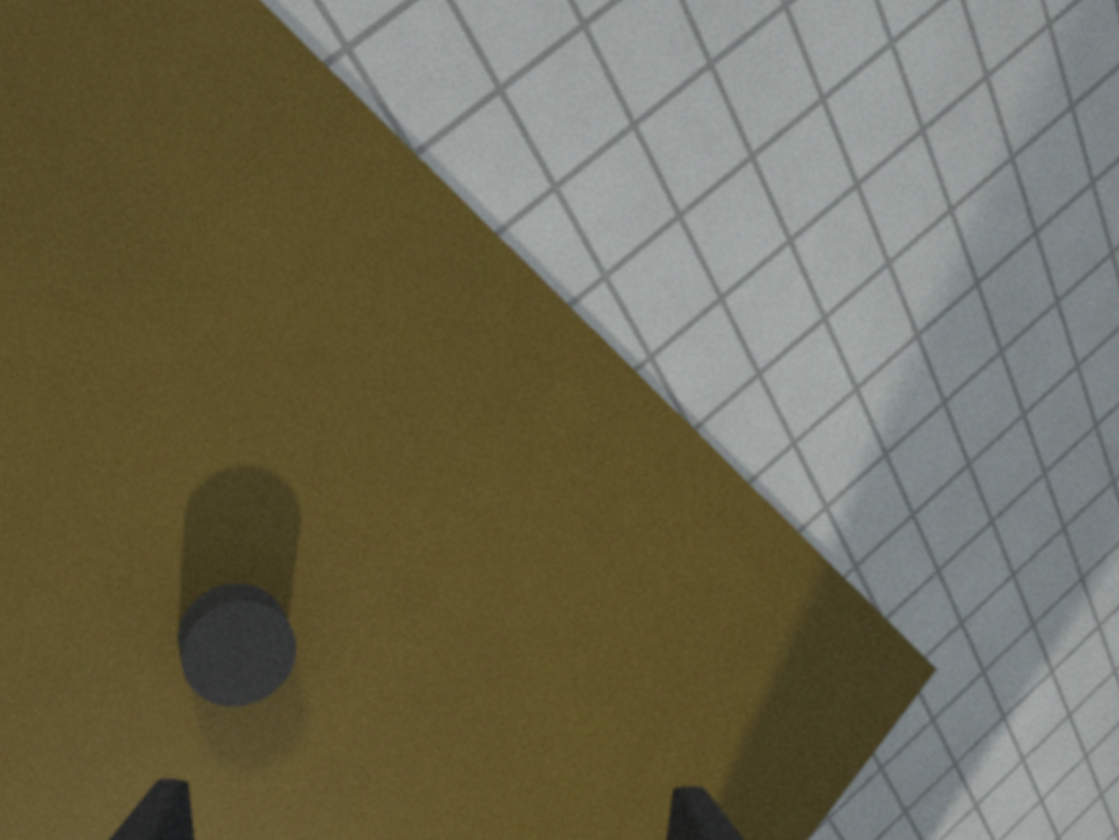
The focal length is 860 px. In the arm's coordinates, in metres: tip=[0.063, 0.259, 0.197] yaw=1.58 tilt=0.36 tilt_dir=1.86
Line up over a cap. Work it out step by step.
Cap: at (236, 646)
Where the gripper would land: (297, 587)
Gap right in the image ≈ -0.017 m
Gap up in the image ≈ -0.008 m
Image right, in the arm's axes = (cos(yaw), sin(yaw)) = (cos(1.58), sin(1.58)) = (-0.009, 1.000)
Image up, in the arm's axes = (-sin(yaw), cos(yaw)) = (-1.000, -0.009)
Move = gap right * image right + gap up * image up = -0.017 * (-0.009, 1.000) + (-0.008) * (-1.000, -0.009) = (0.008, -0.017) m
New position = tip + move = (0.063, 0.259) + (0.008, -0.017) = (0.071, 0.242) m
Length of the move = sqrt(0.008^2 + (-0.017)^2) = 0.019 m
Lined up to begin with (within 0.02 m)? 0.019 < 0.02, so yes
